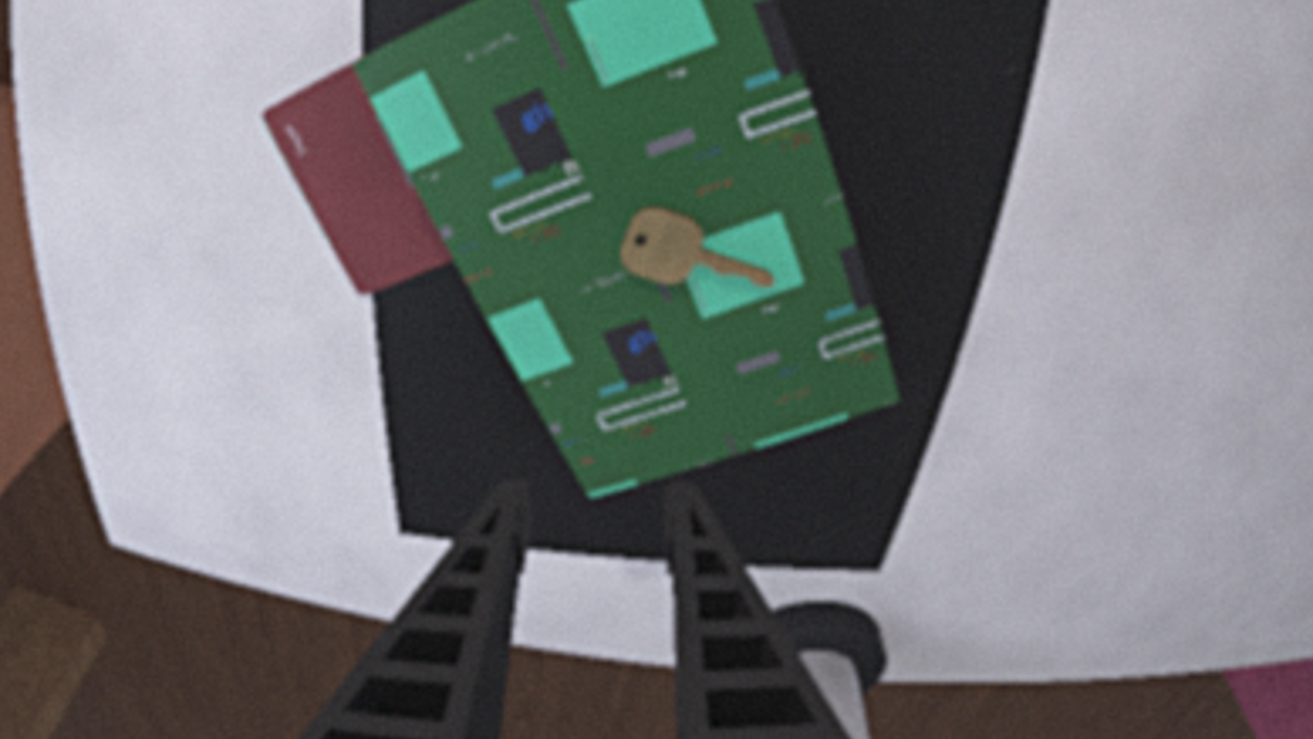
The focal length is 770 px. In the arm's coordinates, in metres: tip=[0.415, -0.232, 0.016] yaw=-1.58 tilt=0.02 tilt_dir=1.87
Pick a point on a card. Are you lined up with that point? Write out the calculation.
Card: pixel (356, 183)
Going straight down, the gripper lands at: (620, 279)
Gap right in the image ≈ -0.103 m
Gap up in the image ≈ 0.025 m
Image right, in the arm's axes = (cos(yaw), sin(yaw)) = (cos(-1.58), sin(-1.58)) = (-0.009, -1.000)
Image up, in the arm's axes = (-sin(yaw), cos(yaw)) = (1.000, -0.009)
Move = gap right × image right + gap up × image up = -0.103 × (-0.009, -1.000) + 0.025 × (1.000, -0.009) = (0.026, 0.103) m
Goal = tip + move = (0.415, -0.232) + (0.026, 0.103) = (0.441, -0.129) m
Distance to move = √(0.026² + 0.103²) = 0.106 m
Lined up (within 0.02 m)? 0.106 ≥ 0.02, so no
